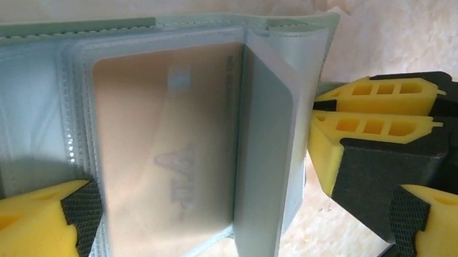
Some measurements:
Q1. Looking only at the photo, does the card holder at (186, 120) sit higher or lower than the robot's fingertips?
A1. The card holder at (186, 120) is higher in the photo.

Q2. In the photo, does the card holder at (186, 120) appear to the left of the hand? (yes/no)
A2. yes

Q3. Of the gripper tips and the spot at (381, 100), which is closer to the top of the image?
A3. The spot at (381, 100) is nearer the top of the image than the gripper tips.

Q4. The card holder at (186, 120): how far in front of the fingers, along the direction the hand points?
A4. The card holder at (186, 120): 2.9 centimetres.

